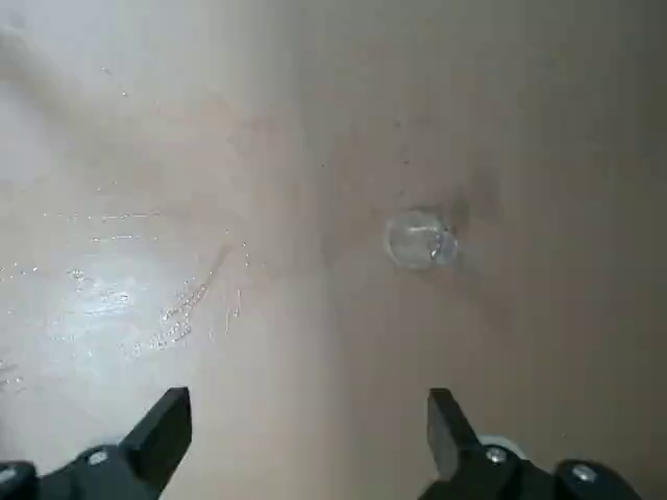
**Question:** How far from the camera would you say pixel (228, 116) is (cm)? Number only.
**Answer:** 57.7

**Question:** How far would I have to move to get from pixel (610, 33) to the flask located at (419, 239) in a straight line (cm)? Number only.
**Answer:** 40.8

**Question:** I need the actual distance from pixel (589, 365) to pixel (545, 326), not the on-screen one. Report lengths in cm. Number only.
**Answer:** 9.7

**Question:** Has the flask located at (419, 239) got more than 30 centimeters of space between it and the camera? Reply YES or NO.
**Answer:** YES

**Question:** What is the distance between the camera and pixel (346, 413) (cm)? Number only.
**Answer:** 62.2

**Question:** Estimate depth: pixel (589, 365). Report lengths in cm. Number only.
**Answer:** 62.9

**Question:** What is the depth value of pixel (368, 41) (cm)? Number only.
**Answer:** 57.5

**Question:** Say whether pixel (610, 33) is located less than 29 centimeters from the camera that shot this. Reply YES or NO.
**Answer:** NO

